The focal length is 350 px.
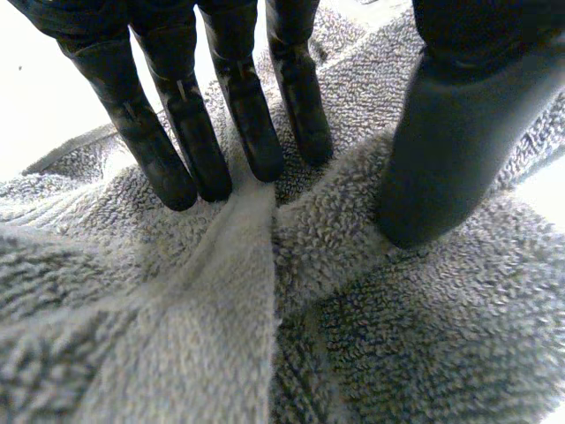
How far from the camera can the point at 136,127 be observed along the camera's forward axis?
0.109 m

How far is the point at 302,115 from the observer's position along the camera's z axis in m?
0.125

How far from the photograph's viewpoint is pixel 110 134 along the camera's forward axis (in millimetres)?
170

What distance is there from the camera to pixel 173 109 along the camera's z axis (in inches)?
4.62

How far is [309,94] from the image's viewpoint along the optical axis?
0.411 feet

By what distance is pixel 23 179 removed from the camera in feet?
0.482

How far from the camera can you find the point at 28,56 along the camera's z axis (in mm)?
536

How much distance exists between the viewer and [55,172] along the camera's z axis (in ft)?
0.528

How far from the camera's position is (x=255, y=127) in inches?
4.84
